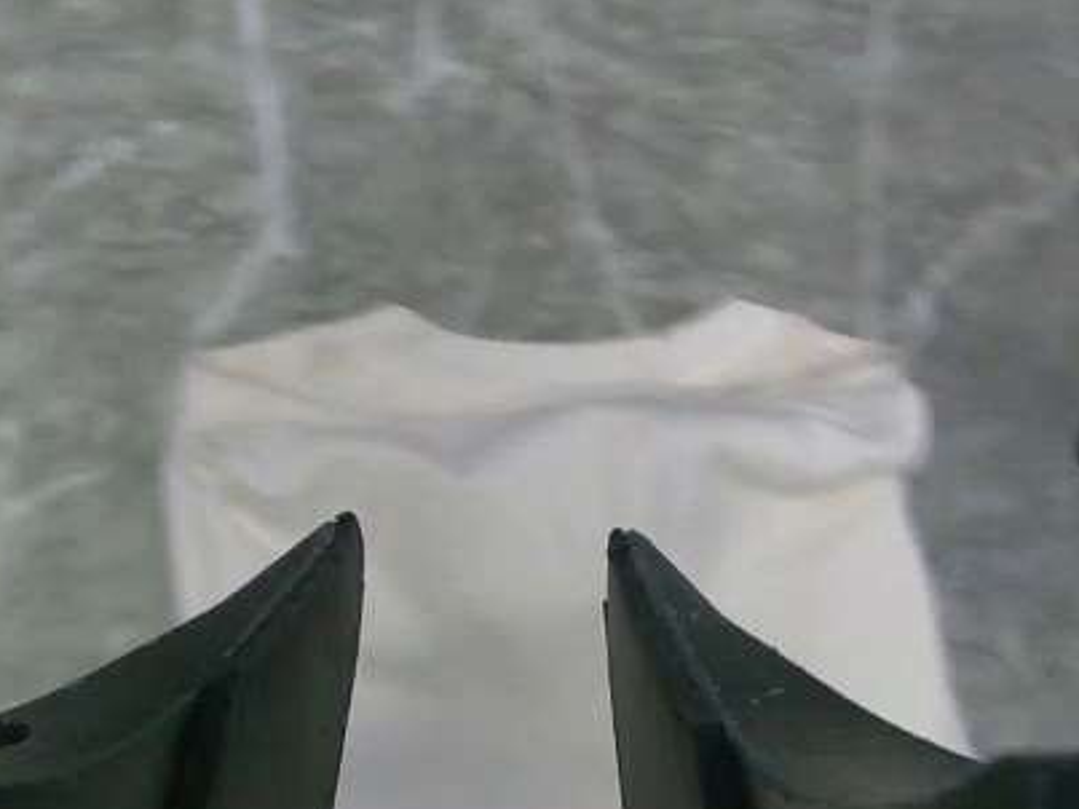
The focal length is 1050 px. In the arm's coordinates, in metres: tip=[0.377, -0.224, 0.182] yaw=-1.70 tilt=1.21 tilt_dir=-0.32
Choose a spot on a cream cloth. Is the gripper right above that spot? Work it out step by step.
Cream cloth: at (751, 435)
Spot straight below the gripper: (241, 636)
Gap right in the picture ≈ 0.143 m
Gap up in the picture ≈ 0.067 m
Picture right, in the arm's axes = (cos(yaw), sin(yaw)) = (cos(-1.70), sin(-1.70)) = (-0.129, -0.992)
Picture up, in the arm's axes = (-sin(yaw), cos(yaw)) = (0.992, -0.129)
Move = gap right × picture right + gap up × picture up = 0.143 × (-0.129, -0.992) + 0.067 × (0.992, -0.129) = (0.048, -0.150) m
Goal = tip + move = (0.377, -0.224) + (0.048, -0.150) = (0.425, -0.374) m
Length of the move = √(0.048² + (-0.150)²) = 0.157 m
Lined up (within 0.02 m)? 0.157 ≥ 0.02, so no
